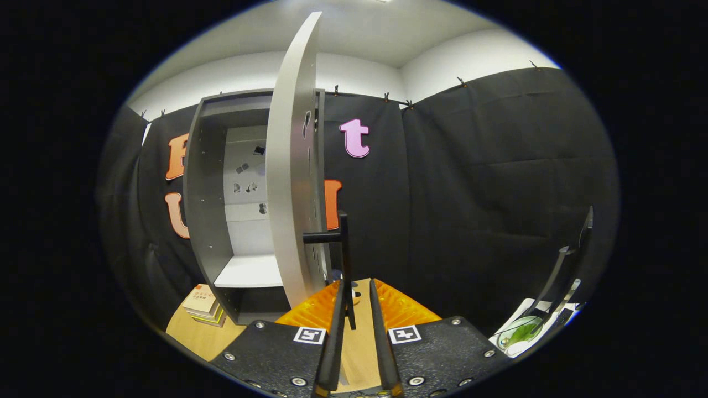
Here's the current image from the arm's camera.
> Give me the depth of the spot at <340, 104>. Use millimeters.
The depth is 944 mm.
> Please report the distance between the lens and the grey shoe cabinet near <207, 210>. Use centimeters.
It's roughly 40.3 cm from the lens.
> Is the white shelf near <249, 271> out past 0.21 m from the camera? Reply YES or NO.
YES
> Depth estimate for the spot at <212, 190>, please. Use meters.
Approximately 0.449 m.
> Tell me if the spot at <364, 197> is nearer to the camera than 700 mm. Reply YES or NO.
NO
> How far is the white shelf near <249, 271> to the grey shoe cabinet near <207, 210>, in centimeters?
They're about 24.7 cm apart.
